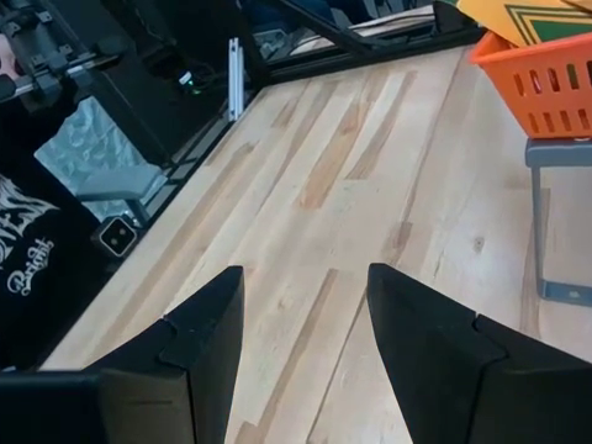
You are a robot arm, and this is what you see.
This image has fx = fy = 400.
- Could you work out the distance between pixel 545,238 and pixel 206,249 (cm)? Use a full sentence.
- The distance separating pixel 545,238 and pixel 206,249 is roughly 35.7 cm.
- I'd like to know which is nearer the camera: pixel 98,269 or pixel 529,146. Use a full sentence.
- Looking at pixel 98,269 and pixel 529,146, what sits nearer the lens is pixel 529,146.
- closer one? pixel 206,249 / pixel 586,334
Use a full sentence.
- Between pixel 586,334 and pixel 206,249, the nearer to the camera turns out to be pixel 586,334.
- Tell me the distance from the viewpoint to pixel 88,125. Give it in cm. Use a full sentence.
- In camera coordinates, pixel 88,125 has a depth of 245.7 cm.
- What's the distance to pixel 545,238 from the camera position (cm)? Use a full sentence.
- The distance from the camera to pixel 545,238 is 32.7 cm.
- From where this photo was taken, how far away is pixel 361,170 (cm)? Use a full sentence.
- The range from the camera to pixel 361,170 is 48.4 cm.
